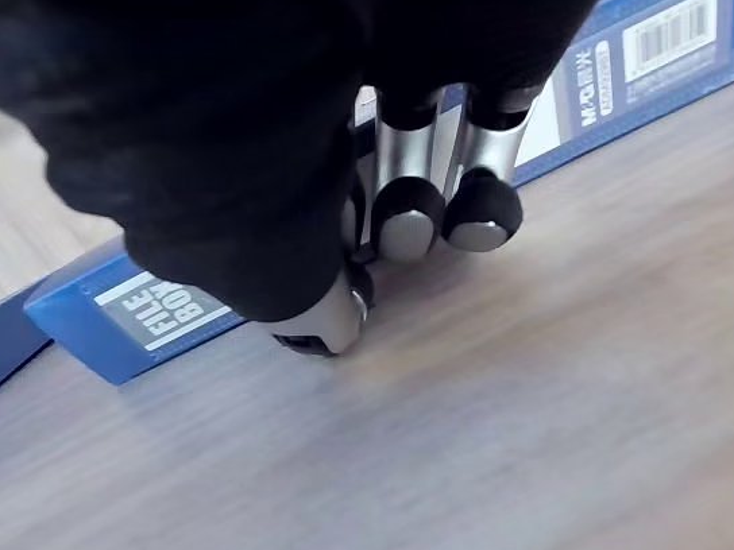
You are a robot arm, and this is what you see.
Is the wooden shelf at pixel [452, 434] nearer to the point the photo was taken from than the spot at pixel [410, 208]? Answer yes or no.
yes

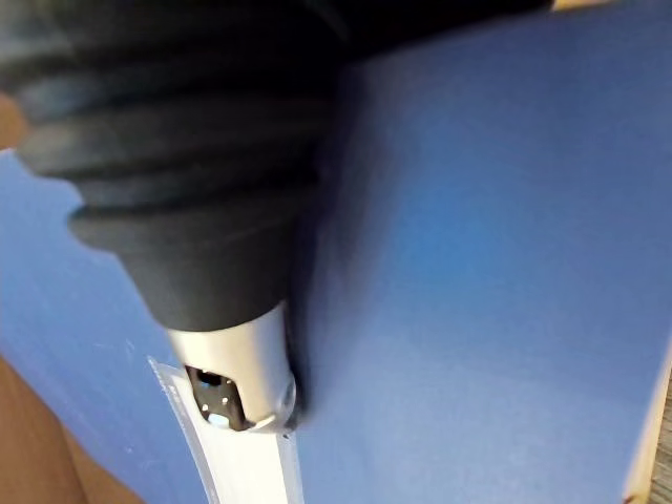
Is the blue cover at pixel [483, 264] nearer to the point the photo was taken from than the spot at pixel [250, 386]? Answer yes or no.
yes

